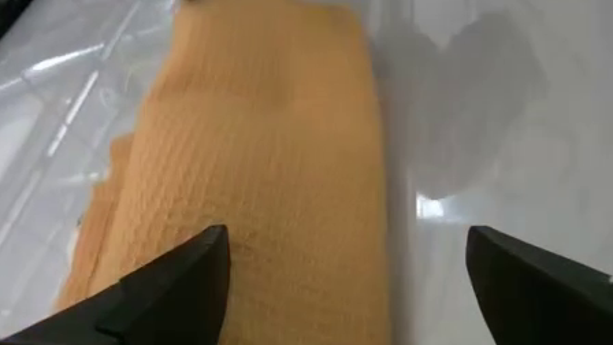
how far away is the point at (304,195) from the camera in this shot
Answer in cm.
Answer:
I'd estimate 14.7 centimeters.
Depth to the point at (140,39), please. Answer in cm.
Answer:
Its depth is about 39.1 centimeters.
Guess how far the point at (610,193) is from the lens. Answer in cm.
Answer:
Depth: 13.6 centimeters.
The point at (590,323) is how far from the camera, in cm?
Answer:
I'd say 6.7 centimeters.
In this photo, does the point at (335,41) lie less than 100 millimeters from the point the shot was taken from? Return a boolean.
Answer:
False
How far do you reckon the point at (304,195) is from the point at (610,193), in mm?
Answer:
96 millimeters or so.
